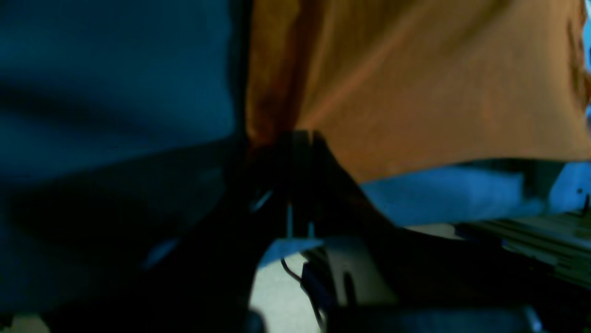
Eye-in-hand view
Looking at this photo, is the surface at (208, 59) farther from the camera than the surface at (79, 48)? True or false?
True
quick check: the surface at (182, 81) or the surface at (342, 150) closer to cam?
The surface at (182, 81)
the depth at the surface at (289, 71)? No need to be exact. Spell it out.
Twelve centimetres
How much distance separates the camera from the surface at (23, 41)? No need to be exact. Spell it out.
Seven centimetres
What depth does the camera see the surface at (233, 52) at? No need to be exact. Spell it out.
Eleven centimetres
